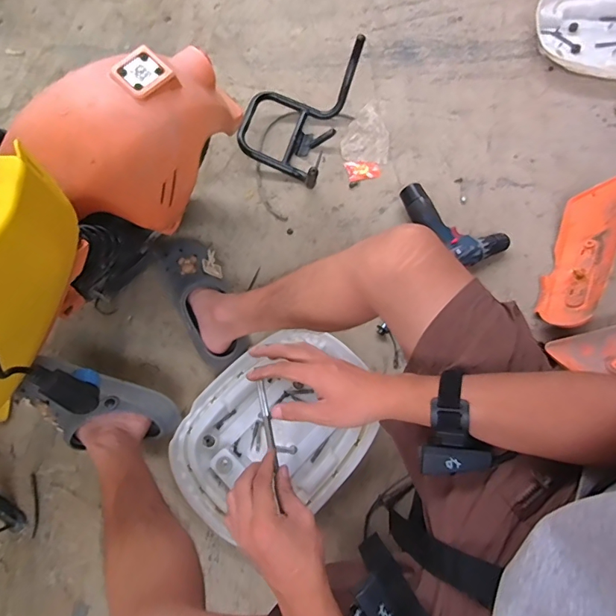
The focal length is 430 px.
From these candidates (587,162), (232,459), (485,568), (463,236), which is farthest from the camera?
(587,162)

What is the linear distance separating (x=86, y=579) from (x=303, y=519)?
0.48 metres

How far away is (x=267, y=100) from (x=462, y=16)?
555 mm

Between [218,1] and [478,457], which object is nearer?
[478,457]

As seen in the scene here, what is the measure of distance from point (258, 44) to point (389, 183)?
500 mm

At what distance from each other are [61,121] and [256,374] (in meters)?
0.37

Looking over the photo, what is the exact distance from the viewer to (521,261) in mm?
861

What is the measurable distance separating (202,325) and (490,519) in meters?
0.53

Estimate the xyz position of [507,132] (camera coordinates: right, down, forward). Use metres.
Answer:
(0.441, -0.388, 0.958)

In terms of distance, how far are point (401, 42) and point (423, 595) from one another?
1130mm

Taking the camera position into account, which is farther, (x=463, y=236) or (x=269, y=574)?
(x=463, y=236)

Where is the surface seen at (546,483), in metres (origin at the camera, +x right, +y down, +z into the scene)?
(0.230, 0.169, 0.418)

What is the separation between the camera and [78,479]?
2.430 feet

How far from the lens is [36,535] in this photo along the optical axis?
0.70 m

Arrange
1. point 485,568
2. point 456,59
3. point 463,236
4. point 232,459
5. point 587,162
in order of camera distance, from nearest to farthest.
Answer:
point 485,568
point 232,459
point 463,236
point 587,162
point 456,59

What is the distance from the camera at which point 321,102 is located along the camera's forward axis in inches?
39.46

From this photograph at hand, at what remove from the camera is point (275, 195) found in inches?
36.23

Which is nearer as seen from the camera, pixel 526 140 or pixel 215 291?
pixel 215 291

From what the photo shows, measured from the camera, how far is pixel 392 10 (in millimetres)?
1099

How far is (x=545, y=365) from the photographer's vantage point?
18.58 inches

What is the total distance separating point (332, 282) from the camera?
22.70 inches

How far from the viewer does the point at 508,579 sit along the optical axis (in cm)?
34.9

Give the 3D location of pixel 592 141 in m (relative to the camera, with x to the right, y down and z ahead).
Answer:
(0.626, -0.367, 0.953)
